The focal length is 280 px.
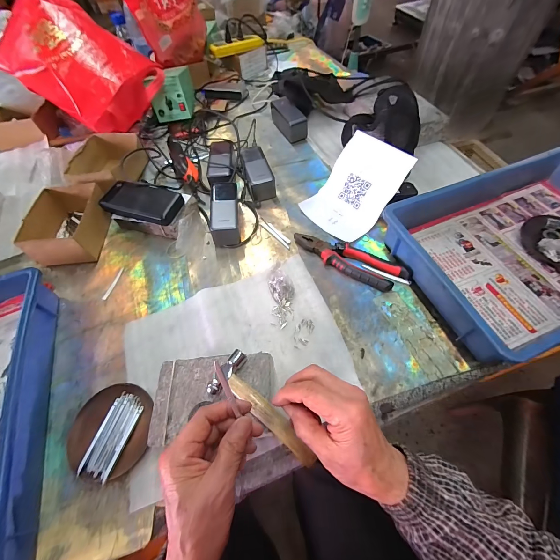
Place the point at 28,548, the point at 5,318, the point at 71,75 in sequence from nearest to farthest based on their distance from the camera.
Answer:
the point at 28,548
the point at 5,318
the point at 71,75

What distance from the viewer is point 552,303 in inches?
17.92

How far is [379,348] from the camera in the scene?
0.435m

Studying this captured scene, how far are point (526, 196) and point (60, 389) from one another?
943 mm

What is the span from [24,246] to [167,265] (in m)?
0.249

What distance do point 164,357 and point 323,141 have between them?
2.086 feet

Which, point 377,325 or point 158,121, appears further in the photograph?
point 158,121

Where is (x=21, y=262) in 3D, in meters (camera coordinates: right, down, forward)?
(-0.526, -0.036, 0.569)

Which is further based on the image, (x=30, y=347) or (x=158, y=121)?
(x=158, y=121)

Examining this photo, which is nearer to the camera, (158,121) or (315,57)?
(158,121)

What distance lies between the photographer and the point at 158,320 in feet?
1.563

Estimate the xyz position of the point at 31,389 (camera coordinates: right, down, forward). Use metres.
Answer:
(-0.346, 0.152, 0.389)

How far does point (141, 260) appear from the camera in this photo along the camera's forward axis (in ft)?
1.811

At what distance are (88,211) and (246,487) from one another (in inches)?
21.46

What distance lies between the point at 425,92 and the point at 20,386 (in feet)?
6.345

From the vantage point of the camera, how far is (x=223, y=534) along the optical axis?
21.3 cm

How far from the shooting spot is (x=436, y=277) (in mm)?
422

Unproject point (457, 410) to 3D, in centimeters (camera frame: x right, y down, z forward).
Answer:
(59.2, 43.6, 93.5)

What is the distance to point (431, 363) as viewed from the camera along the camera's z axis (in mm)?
421

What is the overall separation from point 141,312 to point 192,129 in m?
0.508

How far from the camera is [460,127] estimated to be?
4.970 ft

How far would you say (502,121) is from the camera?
159.5cm

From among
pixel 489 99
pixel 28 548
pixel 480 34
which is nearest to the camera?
pixel 28 548
